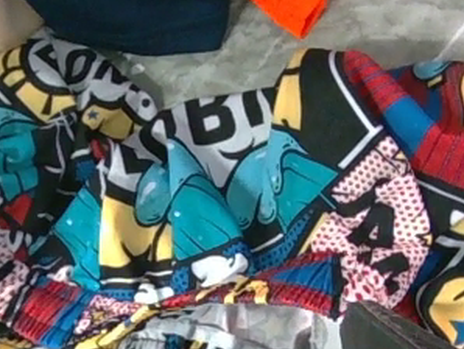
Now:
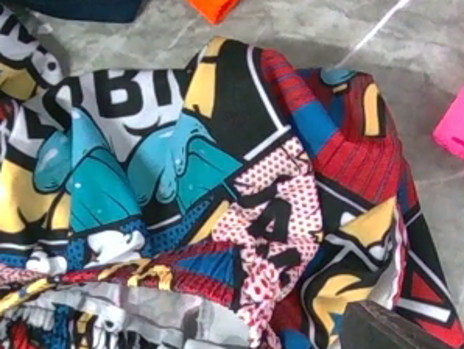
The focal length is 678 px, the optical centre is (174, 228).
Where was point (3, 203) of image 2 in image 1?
[107, 238]
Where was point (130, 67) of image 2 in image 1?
[220, 93]
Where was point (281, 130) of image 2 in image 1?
[372, 131]
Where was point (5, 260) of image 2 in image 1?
[114, 295]
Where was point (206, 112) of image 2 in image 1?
[295, 125]
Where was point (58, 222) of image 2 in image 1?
[162, 252]
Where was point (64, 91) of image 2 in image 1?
[158, 124]
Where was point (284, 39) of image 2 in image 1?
[374, 42]
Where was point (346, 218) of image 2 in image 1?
[456, 217]
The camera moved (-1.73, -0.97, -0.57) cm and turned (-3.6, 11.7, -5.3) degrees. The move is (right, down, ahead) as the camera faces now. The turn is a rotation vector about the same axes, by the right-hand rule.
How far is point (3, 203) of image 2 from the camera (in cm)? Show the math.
In image 1: (107, 238)
Lens distortion: small
Corrected for the turn = (107, 238) rotated by (3.6, -11.7, 5.3) degrees = (-36, 182)
Disparity in x = -36 - 3 = -39 px
Pixels from centre = -36 - 174 = -210 px
Depth = (focal length * move right - pixels from centre * move ahead) / disparity = (678 * (-1.73) - (-210) * (-0.57)) / (-39) = (-1172.94 - 119.7) / (-39) = -1292.64 / (-39) = 33.1 cm
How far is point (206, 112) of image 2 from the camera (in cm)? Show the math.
In image 1: (295, 125)
Lens distortion: small
Corrected for the turn = (295, 125) rotated by (3.6, -11.7, 5.3) degrees = (167, 88)
Disparity in x = 167 - 206 = -39 px
Pixels from centre = 167 - 174 = -7 px
Depth = (focal length * move right - pixels from centre * move ahead) / disparity = (678 * (-1.73) - (-7) * (-0.57)) / (-39) = (-1172.94 - 3.99) / (-39) = -1176.93 / (-39) = 30.2 cm
